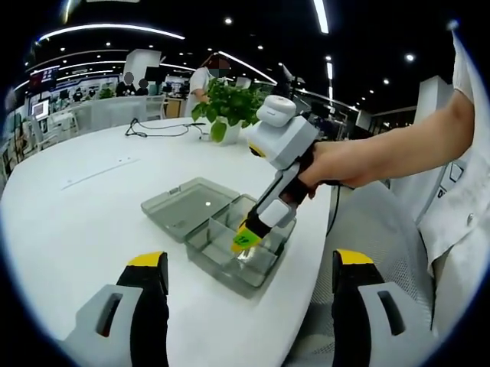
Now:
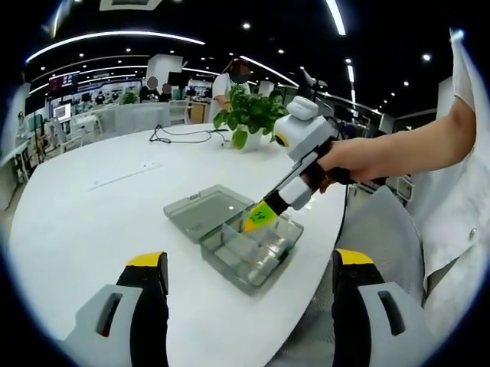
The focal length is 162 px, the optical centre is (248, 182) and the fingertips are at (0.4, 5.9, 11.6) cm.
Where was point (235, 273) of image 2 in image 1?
[227, 273]
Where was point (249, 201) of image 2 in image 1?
[235, 194]
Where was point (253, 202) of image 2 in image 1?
[238, 194]
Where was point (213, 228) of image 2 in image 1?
[198, 224]
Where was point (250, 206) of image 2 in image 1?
[236, 198]
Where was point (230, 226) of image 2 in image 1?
[216, 221]
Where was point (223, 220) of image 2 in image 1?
[208, 215]
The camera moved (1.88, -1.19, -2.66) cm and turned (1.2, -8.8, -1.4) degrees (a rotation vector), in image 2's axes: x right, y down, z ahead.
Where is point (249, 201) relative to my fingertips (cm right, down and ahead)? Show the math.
In image 1: (235, 194)
Lens distortion: too large to triangulate
Depth by eye: about 34.9 cm
Right of the camera = (x - centre x) * depth / focal length = (249 - 248) * 34.9 / 162 = 0.2 cm
Down from the camera = (y - centre y) * depth / focal length = (201 - 182) * 34.9 / 162 = 4.1 cm
Offset = (right, down, depth) - fingertips = (0.2, 4.1, 34.9) - (0.4, 5.9, 11.6) = (-0.2, -1.8, 23.3) cm
Between the fingers? no
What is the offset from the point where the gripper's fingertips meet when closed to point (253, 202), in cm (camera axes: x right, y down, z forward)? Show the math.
In image 1: (238, 194)
Lens distortion: small
With the camera's turn undone = (238, 194) rotated by (-1.2, 8.8, 1.4) degrees = (263, 198)
Shift in x = 263 - 253 = 10 px
Pixels from centre = 263 - 248 = 15 px
Depth = (focal length * move right - pixels from centre * move ahead) / shift = (162 * 1.88 - 15 * (-2.66)) / 10 = (304.56 - (-39.9)) / 10 = 344.46 / 10 = 34.4 cm
Right of the camera = (x - centre x) * depth / focal length = (253 - 248) * 34.4 / 162 = 1.1 cm
Down from the camera = (y - centre y) * depth / focal length = (202 - 182) * 34.4 / 162 = 4.2 cm
Offset = (right, down, depth) - fingertips = (1.1, 4.2, 34.4) - (0.4, 5.9, 11.6) = (0.7, -1.7, 22.8) cm
Between the fingers? no
